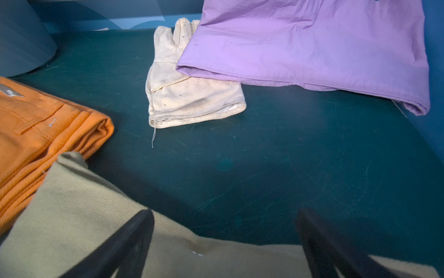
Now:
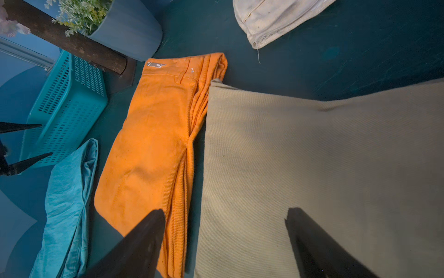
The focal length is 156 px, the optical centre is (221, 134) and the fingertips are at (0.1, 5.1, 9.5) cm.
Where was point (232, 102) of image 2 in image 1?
[74, 202]
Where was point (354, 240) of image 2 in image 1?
out of view
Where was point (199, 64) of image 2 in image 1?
[67, 120]
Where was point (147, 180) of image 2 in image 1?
out of view
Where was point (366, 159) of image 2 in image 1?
out of view
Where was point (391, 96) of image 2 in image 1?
[258, 254]
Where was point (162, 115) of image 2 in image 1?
out of view
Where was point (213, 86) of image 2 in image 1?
[59, 164]
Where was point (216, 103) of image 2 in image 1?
[47, 195]
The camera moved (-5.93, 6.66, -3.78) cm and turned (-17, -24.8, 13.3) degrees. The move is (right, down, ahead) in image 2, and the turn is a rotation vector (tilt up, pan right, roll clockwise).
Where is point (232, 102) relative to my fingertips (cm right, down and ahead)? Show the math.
In image 1: (74, 202)
Lens distortion: small, but non-square pixels can throw off triangulation
Depth ≈ 21.6 cm
Right of the camera ≈ 1.5 cm
Down from the camera ≈ -4.0 cm
Offset = (right, down, depth) - fingertips = (1.5, -4.0, 21.6) - (0.1, 5.1, 9.5) = (1.4, -9.1, 12.1) cm
If I closed now, would that point be between the fingertips? no
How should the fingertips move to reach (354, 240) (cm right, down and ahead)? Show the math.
In image 1: out of view, so can't triangulate
Depth ≈ 13.7 cm
Right of the camera ≈ 11.8 cm
Down from the camera ≈ 8.7 cm
Offset = (right, down, depth) - fingertips = (11.8, 8.7, 13.7) - (0.1, 5.1, 9.5) = (11.7, 3.6, 4.2) cm
If I closed now, would that point be between the fingertips? no
